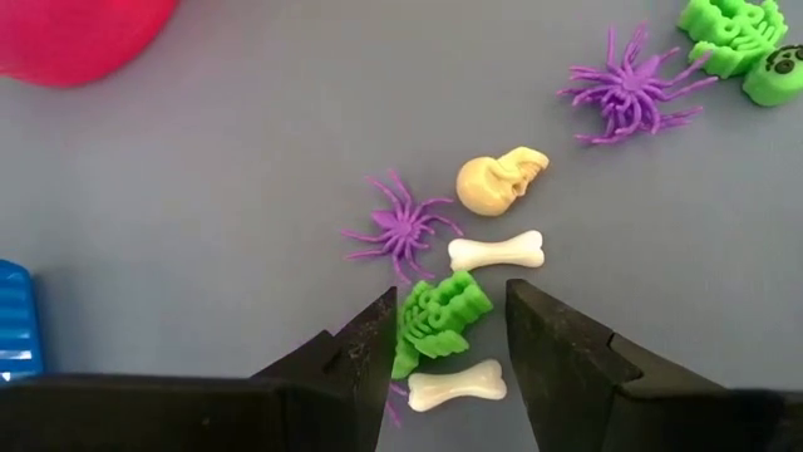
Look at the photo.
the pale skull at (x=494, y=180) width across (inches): 0.5
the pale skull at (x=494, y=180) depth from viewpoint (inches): 4.2
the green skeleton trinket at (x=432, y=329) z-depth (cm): 10.5
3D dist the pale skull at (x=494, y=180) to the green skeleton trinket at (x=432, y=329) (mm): 42
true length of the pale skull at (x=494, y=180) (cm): 2.2
